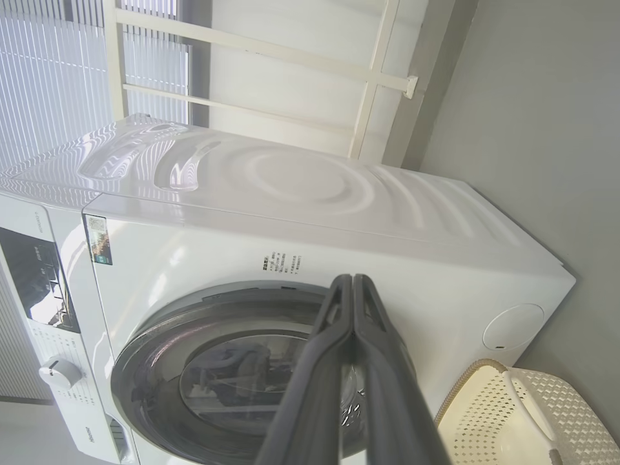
Q1. Could you estimate how far the spot at pixel (531, 61) is from the camera in mm? A rough figure will do. Leave out the unit.
A1. 693

Q2. Which is at a greater distance from the camera, the spot at pixel (381, 130) or the spot at pixel (598, 366)?
A2. spot at pixel (381, 130)

Q3. Give the depth of the spot at pixel (459, 387) relative to the camera. (Unit: mm) A rough figure will do. Leave out the unit.
A3. 511

